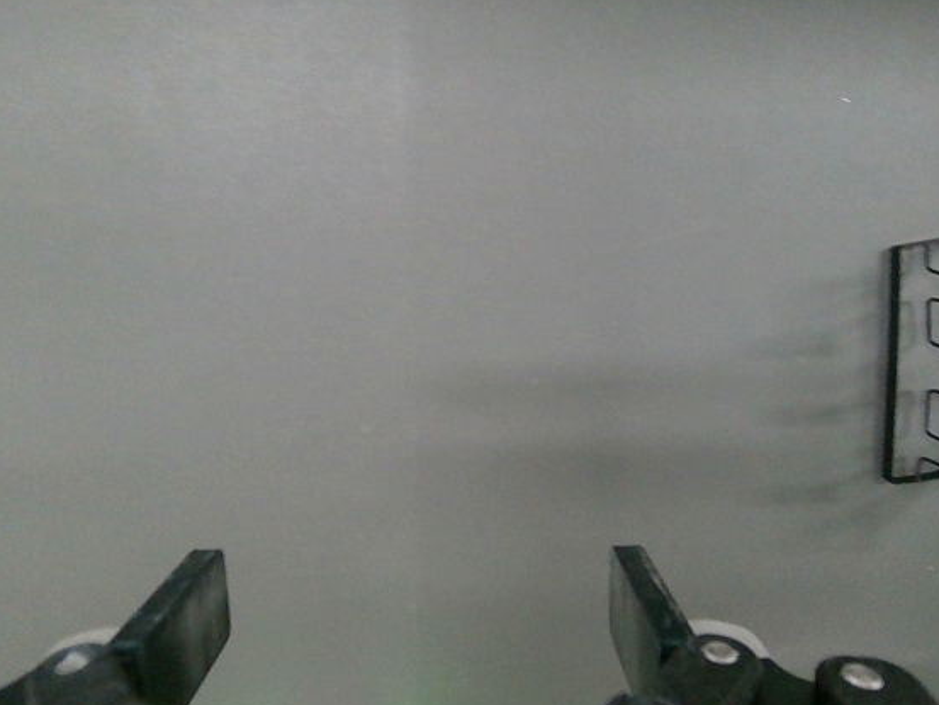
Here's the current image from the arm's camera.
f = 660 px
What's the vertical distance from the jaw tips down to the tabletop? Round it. about 0.42 m
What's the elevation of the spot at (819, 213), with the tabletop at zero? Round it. about 0.00 m
